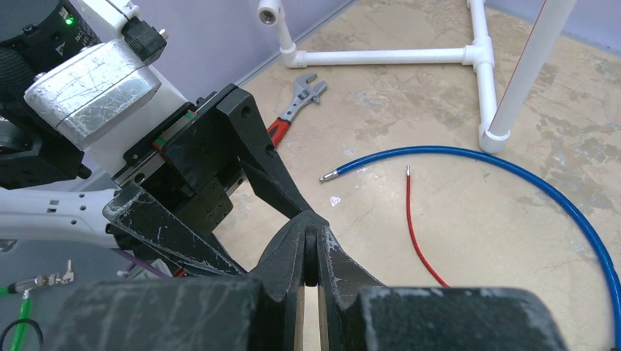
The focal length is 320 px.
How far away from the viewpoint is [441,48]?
58.1 centimetres

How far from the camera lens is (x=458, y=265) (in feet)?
1.401

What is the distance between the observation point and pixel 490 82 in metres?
0.527

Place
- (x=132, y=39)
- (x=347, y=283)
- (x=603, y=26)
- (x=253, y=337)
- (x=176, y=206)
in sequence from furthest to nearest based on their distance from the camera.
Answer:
(x=603, y=26)
(x=176, y=206)
(x=132, y=39)
(x=347, y=283)
(x=253, y=337)

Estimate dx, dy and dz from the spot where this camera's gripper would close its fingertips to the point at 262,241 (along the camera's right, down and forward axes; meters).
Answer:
(-0.082, 0.071, 0.350)

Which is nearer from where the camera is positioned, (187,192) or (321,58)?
(187,192)

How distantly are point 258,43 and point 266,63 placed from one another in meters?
0.054

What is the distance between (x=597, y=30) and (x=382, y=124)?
1.390 ft

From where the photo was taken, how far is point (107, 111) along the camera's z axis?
4.85 inches

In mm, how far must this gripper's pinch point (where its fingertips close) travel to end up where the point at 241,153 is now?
93

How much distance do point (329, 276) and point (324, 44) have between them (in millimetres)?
683

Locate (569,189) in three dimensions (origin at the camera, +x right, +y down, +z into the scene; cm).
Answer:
(36.0, 1.4, 44.7)

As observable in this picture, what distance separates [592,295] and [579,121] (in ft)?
0.882

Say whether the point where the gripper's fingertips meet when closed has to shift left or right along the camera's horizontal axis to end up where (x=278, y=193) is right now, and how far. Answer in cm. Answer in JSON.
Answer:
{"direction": "left", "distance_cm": 2.4}

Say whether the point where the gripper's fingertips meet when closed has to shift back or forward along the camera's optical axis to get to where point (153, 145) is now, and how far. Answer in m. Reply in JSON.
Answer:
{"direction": "forward", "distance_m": 0.027}

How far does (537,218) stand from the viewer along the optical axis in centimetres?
43.6

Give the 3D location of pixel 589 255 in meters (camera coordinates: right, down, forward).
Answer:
(0.351, 0.097, 0.403)

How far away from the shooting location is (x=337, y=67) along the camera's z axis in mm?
646

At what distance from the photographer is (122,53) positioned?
0.126 meters

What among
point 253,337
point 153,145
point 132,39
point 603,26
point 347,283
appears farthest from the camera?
point 603,26

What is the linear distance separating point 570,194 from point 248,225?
477mm

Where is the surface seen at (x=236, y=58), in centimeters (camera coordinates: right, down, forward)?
(-17.8, -26.9, 70.5)

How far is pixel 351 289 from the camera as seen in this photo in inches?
2.91

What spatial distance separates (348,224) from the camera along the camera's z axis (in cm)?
48.4

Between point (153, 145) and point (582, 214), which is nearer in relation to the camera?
point (153, 145)

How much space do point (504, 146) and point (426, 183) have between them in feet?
0.454
